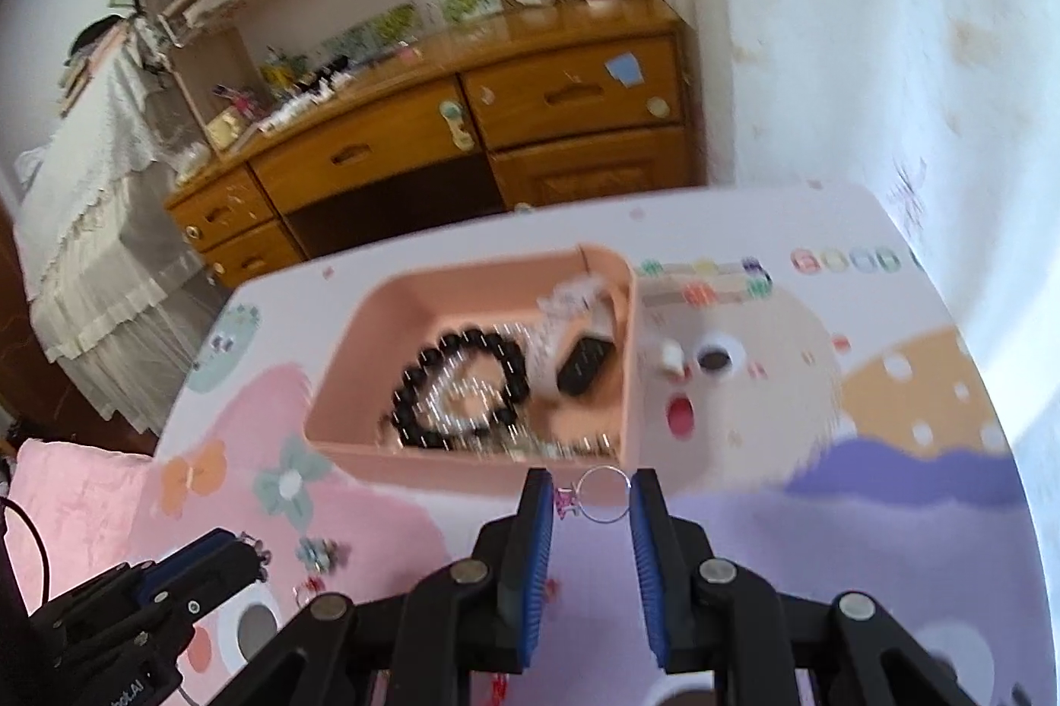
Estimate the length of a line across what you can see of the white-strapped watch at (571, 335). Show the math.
Real span ≈ 6.2 cm
Opposite edges: (571, 280), (571, 397)
Span in pixels = 397 − 280 = 117 px
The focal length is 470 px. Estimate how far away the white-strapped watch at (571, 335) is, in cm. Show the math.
Depth = focal length × real span ÷ span in pixels = 470 × 6.2 ÷ 117 = 24.9 cm
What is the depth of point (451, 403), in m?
0.261
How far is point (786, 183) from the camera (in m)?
0.342
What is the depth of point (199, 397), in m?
0.330
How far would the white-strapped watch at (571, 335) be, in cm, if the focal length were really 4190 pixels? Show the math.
Depth = focal length × real span ÷ span in pixels = 4190 × 6.2 ÷ 117 = 222.0 cm
